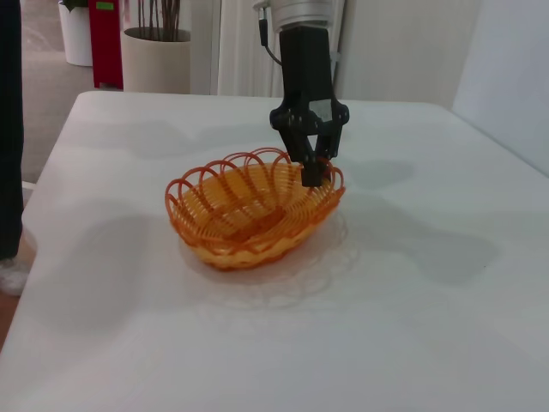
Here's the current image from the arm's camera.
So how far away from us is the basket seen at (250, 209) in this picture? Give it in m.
About 0.516 m from the camera.

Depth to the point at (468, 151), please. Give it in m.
Its depth is about 0.738 m.

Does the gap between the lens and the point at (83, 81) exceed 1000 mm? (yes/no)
yes

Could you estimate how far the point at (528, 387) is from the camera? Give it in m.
About 0.342 m from the camera.

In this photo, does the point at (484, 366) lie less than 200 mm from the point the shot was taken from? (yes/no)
no

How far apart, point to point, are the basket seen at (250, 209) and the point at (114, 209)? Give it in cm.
Just about 13.1 cm.

